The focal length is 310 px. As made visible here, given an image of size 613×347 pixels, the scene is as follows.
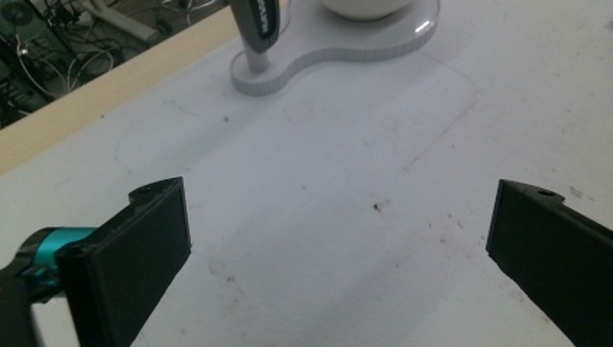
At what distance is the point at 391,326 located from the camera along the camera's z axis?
18.9cm

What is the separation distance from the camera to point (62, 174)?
265 mm

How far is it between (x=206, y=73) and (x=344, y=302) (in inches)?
10.11

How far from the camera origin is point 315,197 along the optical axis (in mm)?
239

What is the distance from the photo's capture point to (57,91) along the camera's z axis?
1259mm

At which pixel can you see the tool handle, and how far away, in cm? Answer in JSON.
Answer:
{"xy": [258, 28], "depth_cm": 25.9}

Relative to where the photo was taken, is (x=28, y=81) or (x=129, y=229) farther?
(x=28, y=81)

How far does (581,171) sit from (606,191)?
2.0 cm

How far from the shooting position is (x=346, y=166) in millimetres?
252

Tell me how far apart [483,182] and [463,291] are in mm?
86

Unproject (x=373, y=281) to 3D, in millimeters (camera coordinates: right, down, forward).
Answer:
(44, 70, 204)

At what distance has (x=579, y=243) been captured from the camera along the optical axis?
2.60 inches

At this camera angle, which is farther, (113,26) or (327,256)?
(113,26)

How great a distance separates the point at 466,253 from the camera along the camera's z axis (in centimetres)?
20.9

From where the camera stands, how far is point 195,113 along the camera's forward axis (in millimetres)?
292

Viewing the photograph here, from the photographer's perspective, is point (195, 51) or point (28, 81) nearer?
point (195, 51)

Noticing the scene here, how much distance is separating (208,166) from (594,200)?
291mm

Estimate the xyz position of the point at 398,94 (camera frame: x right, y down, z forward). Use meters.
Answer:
(0.084, -0.073, 0.289)
